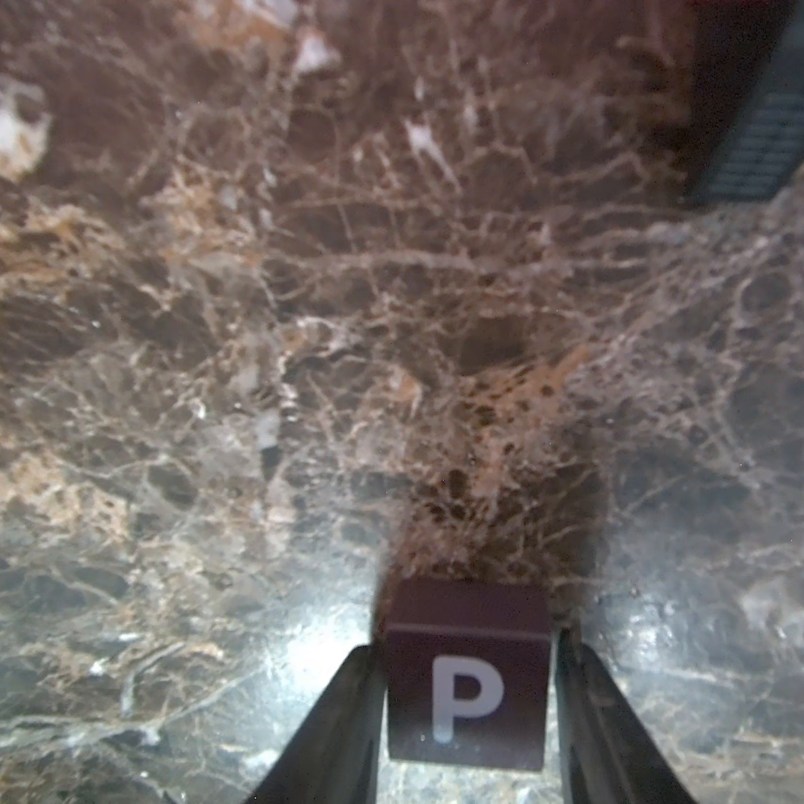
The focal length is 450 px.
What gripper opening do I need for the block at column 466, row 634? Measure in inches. 1.1
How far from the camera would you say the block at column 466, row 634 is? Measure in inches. 3.1
